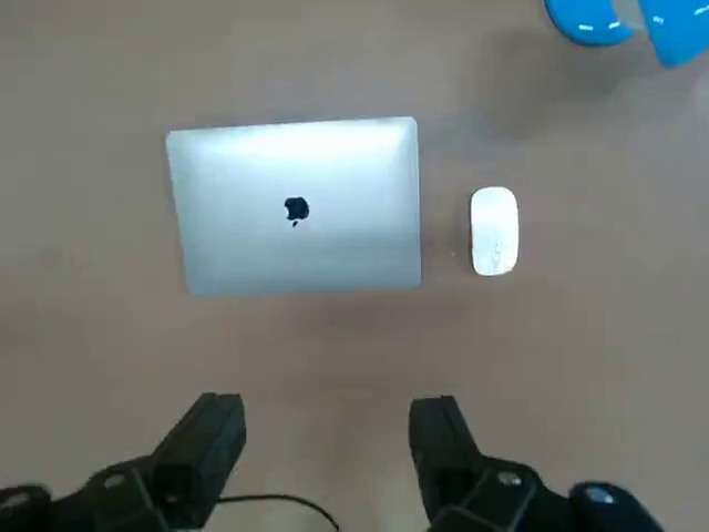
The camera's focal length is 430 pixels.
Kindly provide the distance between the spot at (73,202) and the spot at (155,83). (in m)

0.186m

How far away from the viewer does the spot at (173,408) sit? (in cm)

61.0cm

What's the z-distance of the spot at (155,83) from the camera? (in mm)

509mm

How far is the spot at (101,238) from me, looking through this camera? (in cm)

55.4cm

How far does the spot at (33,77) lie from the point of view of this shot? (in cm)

50.8cm

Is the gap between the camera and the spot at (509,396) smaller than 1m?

Yes

